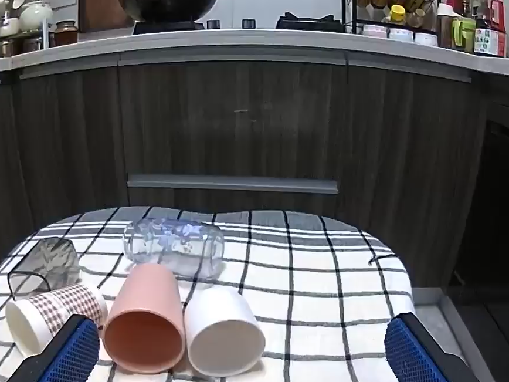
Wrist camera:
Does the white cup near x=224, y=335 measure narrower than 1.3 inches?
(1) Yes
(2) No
2
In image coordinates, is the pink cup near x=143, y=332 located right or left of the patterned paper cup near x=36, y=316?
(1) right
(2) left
1
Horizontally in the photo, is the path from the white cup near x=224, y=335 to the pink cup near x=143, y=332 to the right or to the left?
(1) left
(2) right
1
